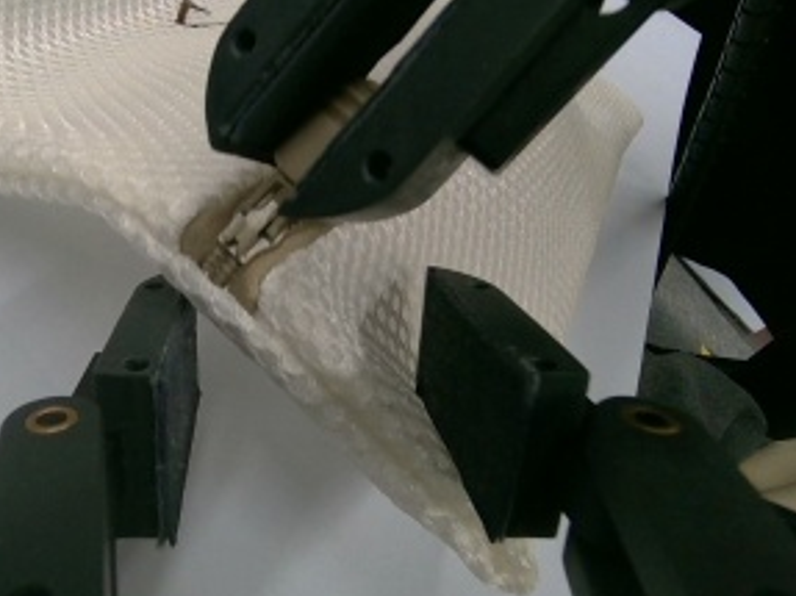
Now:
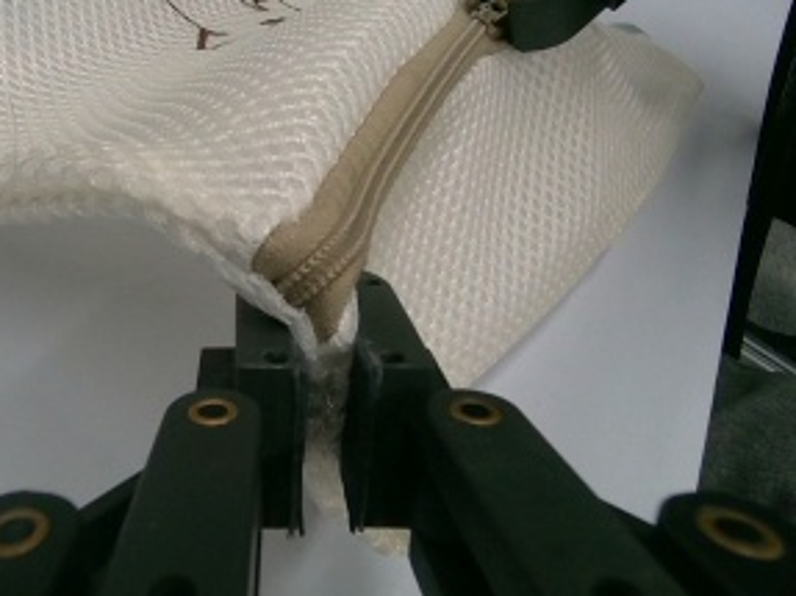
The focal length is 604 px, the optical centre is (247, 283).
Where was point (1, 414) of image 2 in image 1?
[14, 333]
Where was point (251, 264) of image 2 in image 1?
moved
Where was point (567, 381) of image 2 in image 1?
hidden
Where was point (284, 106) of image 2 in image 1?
hidden
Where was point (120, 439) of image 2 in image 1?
hidden
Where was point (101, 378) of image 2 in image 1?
[113, 306]
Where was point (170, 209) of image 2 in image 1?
moved
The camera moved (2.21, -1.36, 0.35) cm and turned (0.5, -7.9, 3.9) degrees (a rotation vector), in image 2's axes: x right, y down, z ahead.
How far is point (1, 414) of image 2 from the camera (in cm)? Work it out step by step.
In image 1: (14, 333)
Lens distortion: small
Without the rotation = (14, 333) rotated by (-0.5, 7.9, -3.9) degrees = (109, 348)
Shift in x = 109 − 1 = 108 px
Pixels from centre = 109 − 247 = -138 px
Depth = (focal length × move right − pixels from centre × move ahead) ÷ shift = (604 × 2.21 − (-138) × 0.35) ÷ 108 = (1334.84 − (-48.3)) ÷ 108 = 1383.14 ÷ 108 = 12.8 cm
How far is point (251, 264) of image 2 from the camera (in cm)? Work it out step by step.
In image 1: it moved, so can't triangulate
Estimated depth ≈ 8.3 cm
